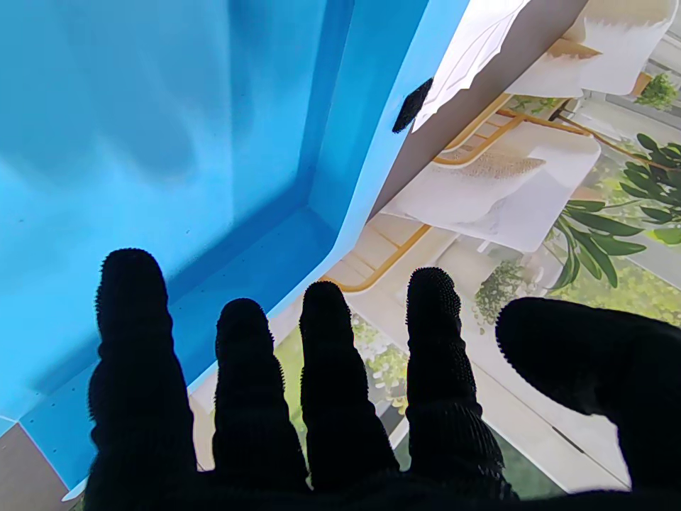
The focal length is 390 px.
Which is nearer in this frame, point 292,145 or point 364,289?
point 292,145

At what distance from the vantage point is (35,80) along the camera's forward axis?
10.1cm

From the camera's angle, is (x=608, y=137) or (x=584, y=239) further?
(x=608, y=137)

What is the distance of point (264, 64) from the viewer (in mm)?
167

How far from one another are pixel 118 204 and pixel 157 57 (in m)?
0.06

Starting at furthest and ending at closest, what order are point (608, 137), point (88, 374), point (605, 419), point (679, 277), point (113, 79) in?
point (608, 137), point (679, 277), point (605, 419), point (88, 374), point (113, 79)

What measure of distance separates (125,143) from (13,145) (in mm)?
35

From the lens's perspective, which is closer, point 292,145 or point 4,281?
point 4,281

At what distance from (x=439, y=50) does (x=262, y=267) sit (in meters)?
0.17

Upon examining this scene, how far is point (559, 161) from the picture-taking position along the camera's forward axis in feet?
2.13

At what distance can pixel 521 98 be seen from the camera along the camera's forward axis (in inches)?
28.94

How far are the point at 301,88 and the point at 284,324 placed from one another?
0.34 m

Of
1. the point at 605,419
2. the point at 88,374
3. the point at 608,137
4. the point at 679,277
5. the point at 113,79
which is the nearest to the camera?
the point at 113,79

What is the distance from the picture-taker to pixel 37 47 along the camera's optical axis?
0.316ft

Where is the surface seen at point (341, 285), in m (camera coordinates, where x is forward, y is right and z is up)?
(0.513, 0.001, -0.040)

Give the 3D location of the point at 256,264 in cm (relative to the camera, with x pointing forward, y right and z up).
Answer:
(27.7, -6.1, -0.6)

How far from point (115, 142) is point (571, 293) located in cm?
56.0

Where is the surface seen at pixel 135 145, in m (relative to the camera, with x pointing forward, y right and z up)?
(0.142, -0.077, 0.041)

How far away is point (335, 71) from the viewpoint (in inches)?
8.35

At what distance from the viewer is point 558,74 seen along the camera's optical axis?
0.78 meters

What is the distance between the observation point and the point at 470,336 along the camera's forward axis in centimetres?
50.8

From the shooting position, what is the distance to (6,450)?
21.4cm

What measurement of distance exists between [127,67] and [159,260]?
110 mm
